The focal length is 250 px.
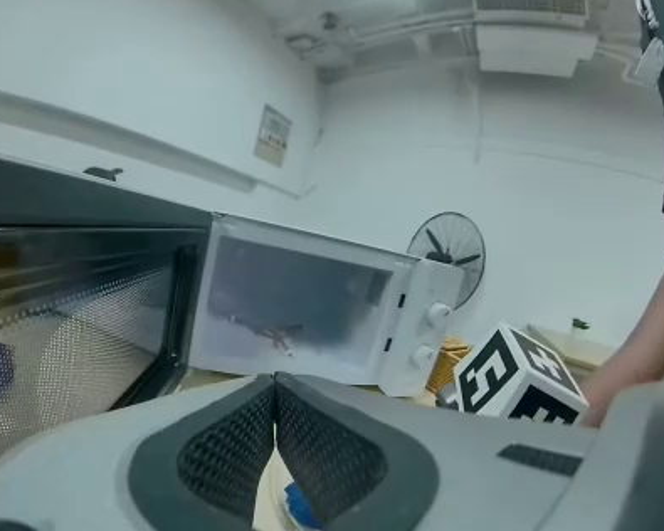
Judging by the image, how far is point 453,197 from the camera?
2221 millimetres

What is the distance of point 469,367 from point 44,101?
2044mm

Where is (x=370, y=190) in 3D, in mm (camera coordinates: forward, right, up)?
(2579, 409, 753)

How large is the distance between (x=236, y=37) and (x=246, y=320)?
247.4 centimetres

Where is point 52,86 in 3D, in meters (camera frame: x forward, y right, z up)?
(0.688, -1.540, 1.062)

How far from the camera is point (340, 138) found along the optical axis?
2.758 meters

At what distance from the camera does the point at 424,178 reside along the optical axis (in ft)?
7.667

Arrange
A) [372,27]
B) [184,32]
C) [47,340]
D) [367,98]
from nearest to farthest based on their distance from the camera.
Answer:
[47,340], [184,32], [372,27], [367,98]

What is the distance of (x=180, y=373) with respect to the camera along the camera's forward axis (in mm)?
284

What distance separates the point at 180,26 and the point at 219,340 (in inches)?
89.16

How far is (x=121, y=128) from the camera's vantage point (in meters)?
1.165

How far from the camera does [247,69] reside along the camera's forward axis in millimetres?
1851

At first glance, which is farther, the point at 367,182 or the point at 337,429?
the point at 367,182

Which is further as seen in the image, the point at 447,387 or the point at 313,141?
the point at 313,141

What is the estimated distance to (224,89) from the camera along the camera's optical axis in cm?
172.4

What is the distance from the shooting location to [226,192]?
213.8cm

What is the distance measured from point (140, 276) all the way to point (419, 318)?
15.95 inches

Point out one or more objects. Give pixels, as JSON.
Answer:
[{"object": "door", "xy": [5, 321]}]
